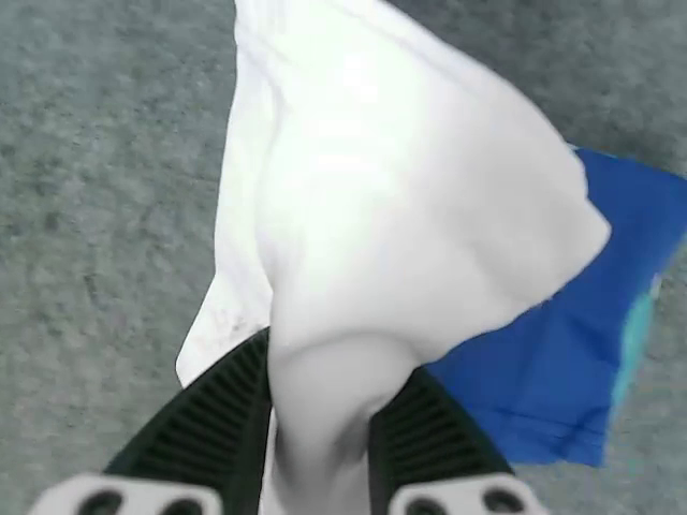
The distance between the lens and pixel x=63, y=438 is 0.27 m.
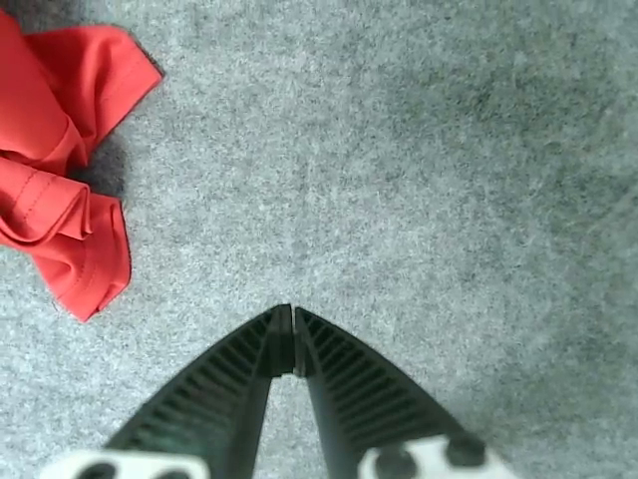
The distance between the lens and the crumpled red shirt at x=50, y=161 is 0.19 m.
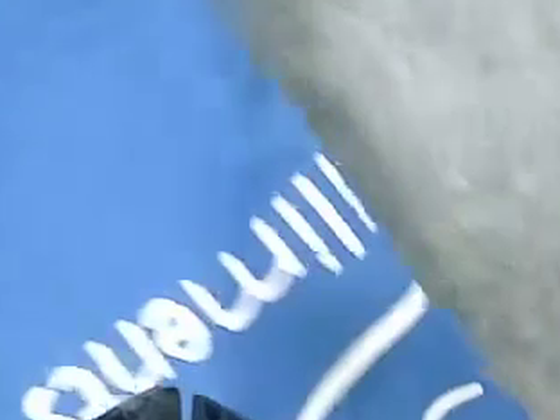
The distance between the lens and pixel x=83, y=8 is 0.17 m.
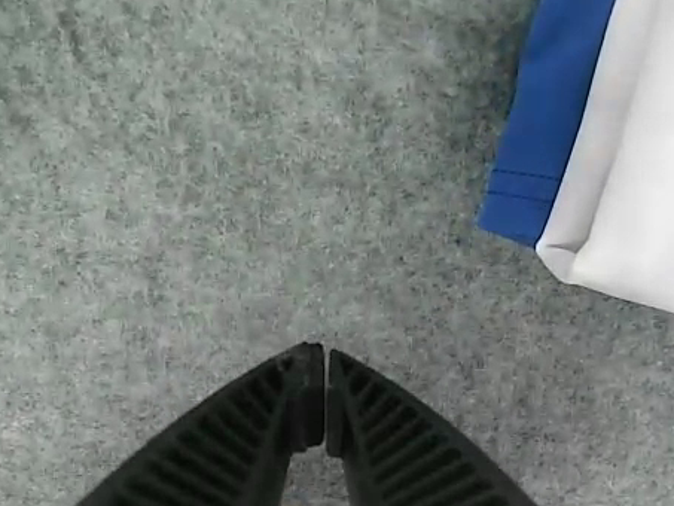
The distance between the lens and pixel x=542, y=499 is 0.25 m.
